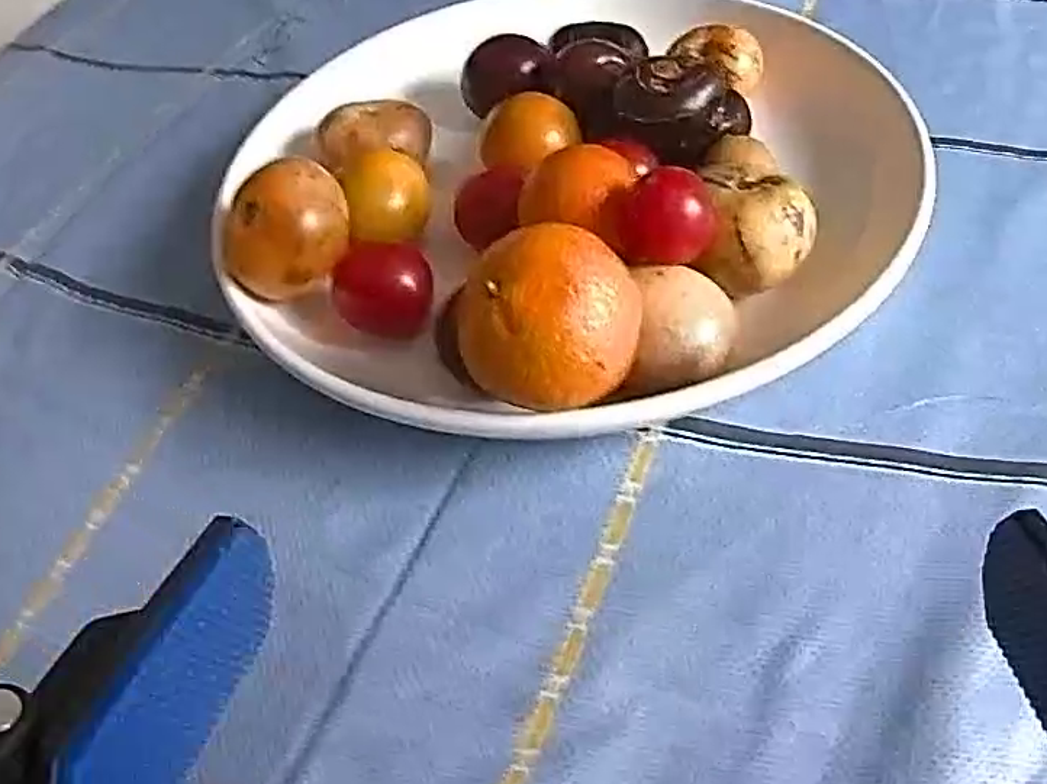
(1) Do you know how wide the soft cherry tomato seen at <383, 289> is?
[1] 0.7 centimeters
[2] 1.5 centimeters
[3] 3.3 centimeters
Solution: [3]
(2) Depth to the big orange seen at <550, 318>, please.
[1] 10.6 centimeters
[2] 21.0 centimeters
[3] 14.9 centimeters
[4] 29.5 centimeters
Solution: [2]
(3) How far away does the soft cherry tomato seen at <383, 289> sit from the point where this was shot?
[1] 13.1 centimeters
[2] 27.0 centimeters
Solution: [2]
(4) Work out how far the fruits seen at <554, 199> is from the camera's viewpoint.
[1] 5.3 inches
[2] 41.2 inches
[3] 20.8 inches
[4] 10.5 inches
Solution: [4]
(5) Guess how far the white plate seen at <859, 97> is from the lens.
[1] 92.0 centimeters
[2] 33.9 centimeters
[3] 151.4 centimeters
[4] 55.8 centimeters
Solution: [2]
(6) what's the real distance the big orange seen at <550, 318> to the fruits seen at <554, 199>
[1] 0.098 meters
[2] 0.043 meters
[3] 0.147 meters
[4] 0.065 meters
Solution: [4]
